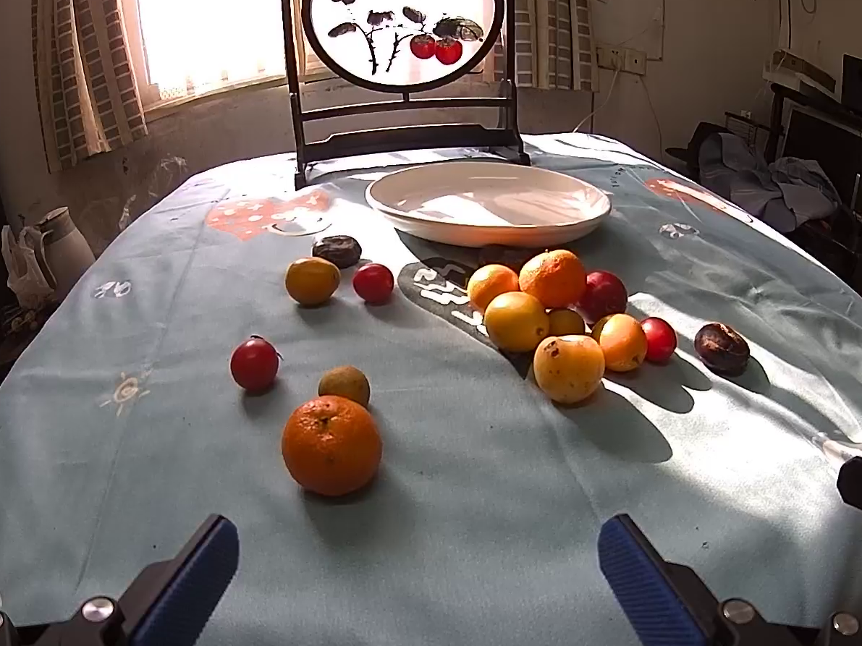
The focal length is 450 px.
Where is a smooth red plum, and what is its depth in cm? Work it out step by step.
Pixel: (255, 364)
Opposite edges: (237, 384), (274, 347)
Size in the image = sqrt((274 - 237)**2 + (384 - 347)**2) = 52 px
Actual size ~ 3.1 cm
Depth = focal length * actual size / size in the image = 450 * 3.1 / 52 = 26.8 cm
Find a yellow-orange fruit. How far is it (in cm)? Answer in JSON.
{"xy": [313, 281], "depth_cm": 31.7}
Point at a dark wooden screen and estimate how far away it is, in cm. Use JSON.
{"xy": [402, 40], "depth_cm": 52.3}
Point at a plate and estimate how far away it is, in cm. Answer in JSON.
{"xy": [488, 210], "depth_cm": 45.0}
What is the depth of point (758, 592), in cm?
12.9
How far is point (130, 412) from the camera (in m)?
0.248
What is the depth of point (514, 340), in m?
0.260
